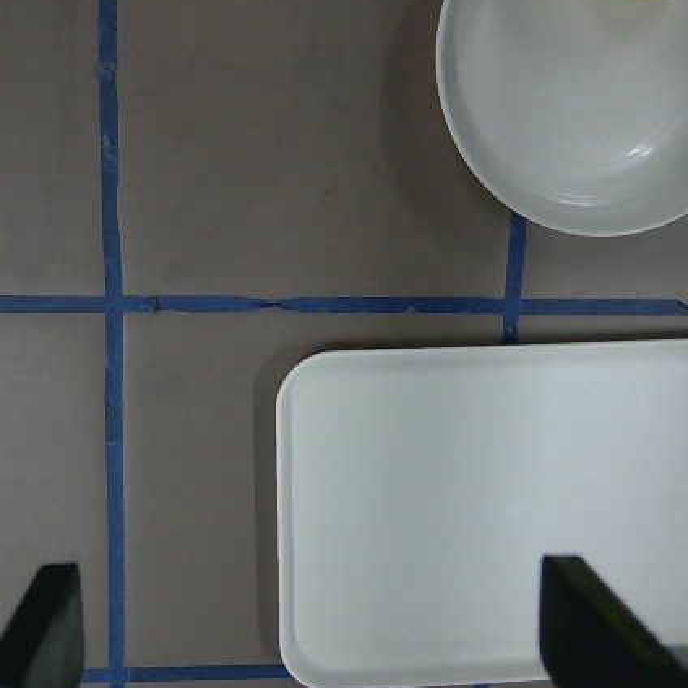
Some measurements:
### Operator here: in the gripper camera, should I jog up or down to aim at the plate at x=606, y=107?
up

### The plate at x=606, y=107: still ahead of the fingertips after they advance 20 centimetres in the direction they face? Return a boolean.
true

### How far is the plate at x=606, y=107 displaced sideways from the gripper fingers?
19.3 centimetres right

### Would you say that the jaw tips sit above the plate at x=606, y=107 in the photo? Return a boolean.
false

